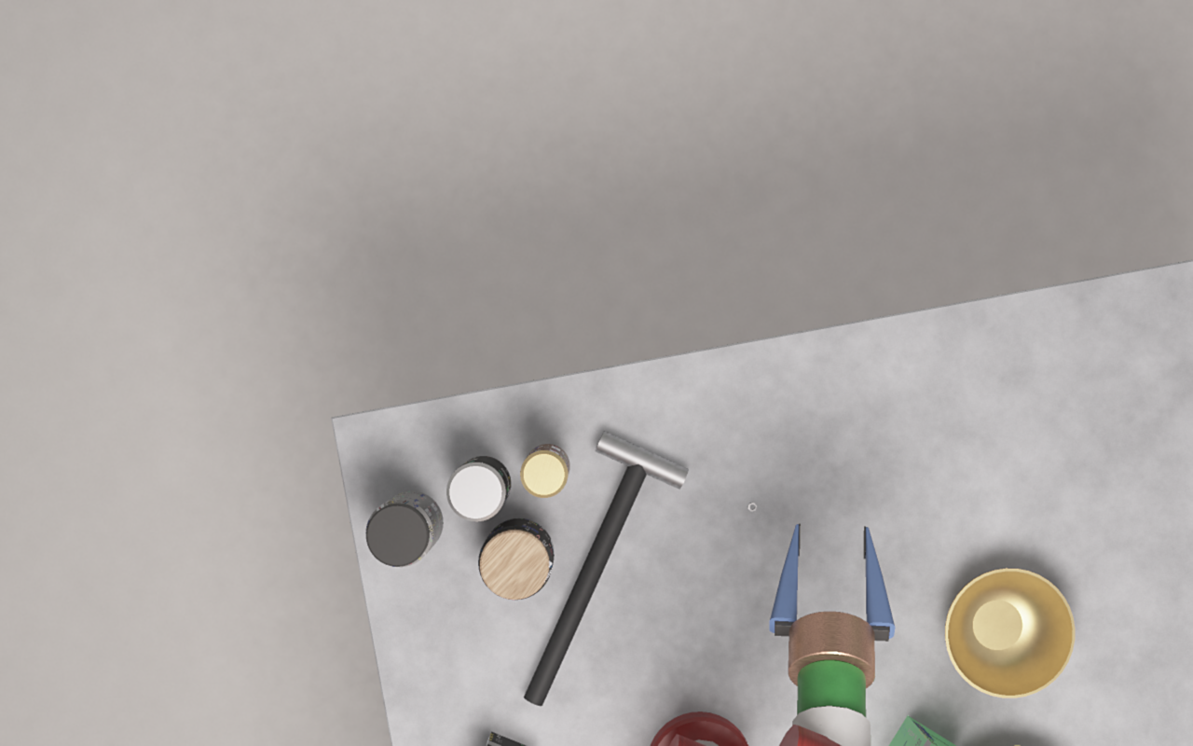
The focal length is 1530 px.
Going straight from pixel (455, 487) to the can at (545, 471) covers ten centimetres.
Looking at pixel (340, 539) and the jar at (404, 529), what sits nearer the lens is the jar at (404, 529).
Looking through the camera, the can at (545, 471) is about one hundred sixty-eight centimetres away.
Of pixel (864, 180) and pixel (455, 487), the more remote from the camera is pixel (864, 180).
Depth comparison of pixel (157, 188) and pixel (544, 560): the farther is pixel (157, 188).
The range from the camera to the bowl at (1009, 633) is one hundred eighty-two centimetres.
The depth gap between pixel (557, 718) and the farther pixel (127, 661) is ninety-two centimetres.
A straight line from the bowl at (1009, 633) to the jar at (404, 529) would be seventy-three centimetres long.
